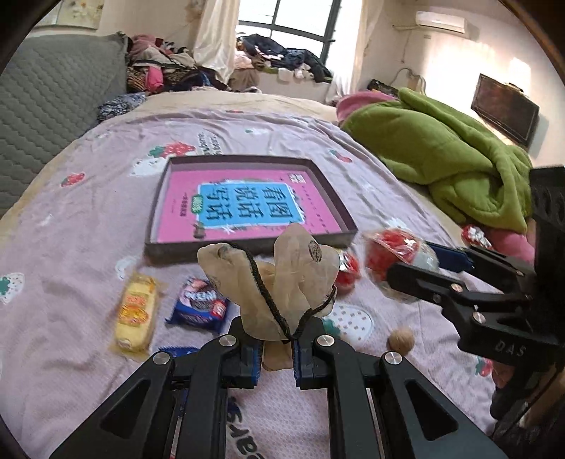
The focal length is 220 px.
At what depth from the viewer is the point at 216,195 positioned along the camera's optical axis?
0.356m

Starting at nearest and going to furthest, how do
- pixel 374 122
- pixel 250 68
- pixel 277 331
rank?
pixel 277 331 < pixel 374 122 < pixel 250 68

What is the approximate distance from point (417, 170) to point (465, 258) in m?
0.573

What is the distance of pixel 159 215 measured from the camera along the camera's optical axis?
28.9cm

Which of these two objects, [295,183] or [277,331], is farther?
[295,183]

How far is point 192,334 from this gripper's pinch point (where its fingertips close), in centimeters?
12.4

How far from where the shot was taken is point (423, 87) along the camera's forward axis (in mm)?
1830

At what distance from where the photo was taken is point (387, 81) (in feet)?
7.534

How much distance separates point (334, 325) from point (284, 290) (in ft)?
0.565

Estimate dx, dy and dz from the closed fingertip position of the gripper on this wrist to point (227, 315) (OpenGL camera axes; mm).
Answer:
(-53, -41, -84)

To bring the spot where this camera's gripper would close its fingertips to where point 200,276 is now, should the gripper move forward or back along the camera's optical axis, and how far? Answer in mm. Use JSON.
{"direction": "forward", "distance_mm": 120}

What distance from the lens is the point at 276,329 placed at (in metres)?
0.073

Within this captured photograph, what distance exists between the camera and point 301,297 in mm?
80

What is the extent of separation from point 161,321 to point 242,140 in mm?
491

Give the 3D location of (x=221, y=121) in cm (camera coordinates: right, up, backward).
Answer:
(-19.0, 40.2, -62.9)

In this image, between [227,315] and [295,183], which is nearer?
[227,315]

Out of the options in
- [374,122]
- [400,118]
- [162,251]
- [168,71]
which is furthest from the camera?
[168,71]

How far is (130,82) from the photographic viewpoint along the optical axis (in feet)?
3.130

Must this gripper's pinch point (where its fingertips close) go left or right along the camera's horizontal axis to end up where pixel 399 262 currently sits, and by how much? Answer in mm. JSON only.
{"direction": "right", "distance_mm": 78}

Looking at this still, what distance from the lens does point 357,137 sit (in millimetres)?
707

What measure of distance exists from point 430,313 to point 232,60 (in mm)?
2584

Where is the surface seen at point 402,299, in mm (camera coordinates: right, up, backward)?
(88, -41, -134)

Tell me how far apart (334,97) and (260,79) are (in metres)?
1.007

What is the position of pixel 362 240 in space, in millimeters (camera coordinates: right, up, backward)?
(139, 2, -347)

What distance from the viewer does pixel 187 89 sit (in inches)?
50.96

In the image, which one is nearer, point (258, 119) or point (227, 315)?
point (227, 315)

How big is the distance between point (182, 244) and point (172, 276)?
0.042m
